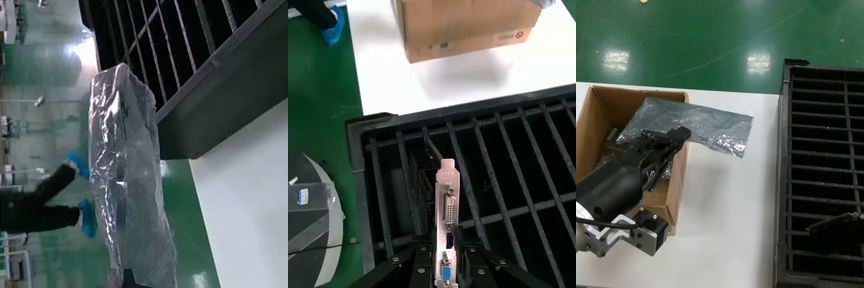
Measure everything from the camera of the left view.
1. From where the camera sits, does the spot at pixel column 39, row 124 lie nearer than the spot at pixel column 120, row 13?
no
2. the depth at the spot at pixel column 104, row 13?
approximately 68.7cm
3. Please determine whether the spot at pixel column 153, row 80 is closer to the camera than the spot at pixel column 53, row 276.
yes
